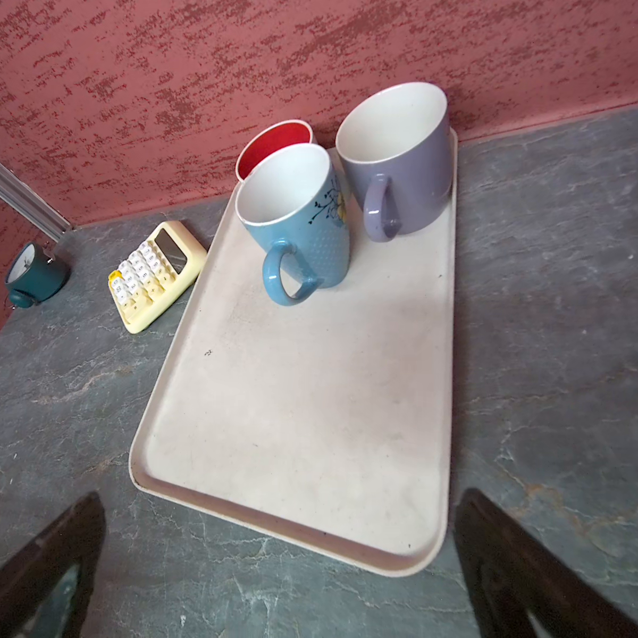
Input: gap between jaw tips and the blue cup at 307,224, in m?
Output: approx. 0.203 m
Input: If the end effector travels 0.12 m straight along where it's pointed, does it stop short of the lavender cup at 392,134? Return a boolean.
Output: true
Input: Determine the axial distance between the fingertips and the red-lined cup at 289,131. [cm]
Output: approx. 34.7 cm
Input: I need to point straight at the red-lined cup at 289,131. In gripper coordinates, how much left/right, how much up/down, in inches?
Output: right by 0.8 in, then up by 2.9 in
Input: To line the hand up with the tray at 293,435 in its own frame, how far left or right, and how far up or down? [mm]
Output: right by 18 mm, then down by 123 mm
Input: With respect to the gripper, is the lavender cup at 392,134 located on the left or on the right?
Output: right
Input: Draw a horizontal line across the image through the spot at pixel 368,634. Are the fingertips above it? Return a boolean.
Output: true
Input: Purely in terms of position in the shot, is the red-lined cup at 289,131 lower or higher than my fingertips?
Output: higher
